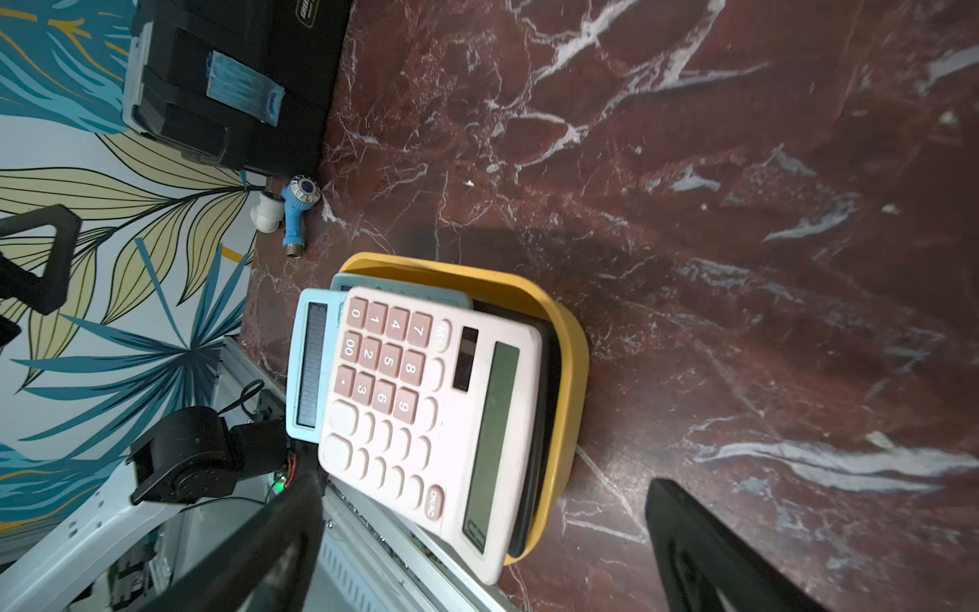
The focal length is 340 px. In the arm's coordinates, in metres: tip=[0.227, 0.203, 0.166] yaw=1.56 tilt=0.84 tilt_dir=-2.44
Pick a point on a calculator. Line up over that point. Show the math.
Calculator: pixel (430, 413)
Spot straight below the gripper: (628, 414)
Error right in the picture ≈ -0.085 m
Error up in the picture ≈ 0.004 m
Picture right, in the arm's axes = (cos(yaw), sin(yaw)) = (cos(1.56), sin(1.56)) = (0.011, 1.000)
Picture up, in the arm's axes = (-sin(yaw), cos(yaw)) = (-1.000, 0.011)
Move = error right · picture right + error up · picture up = -0.085 · (0.011, 1.000) + 0.004 · (-1.000, 0.011) = (-0.005, -0.085) m
Goal = tip + move = (0.227, 0.203) + (-0.005, -0.085) = (0.222, 0.118) m
Distance to move = √((-0.005)² + (-0.085)²) = 0.085 m
Lined up before moving (within 0.02 m)? 0.085 ≥ 0.02, so no
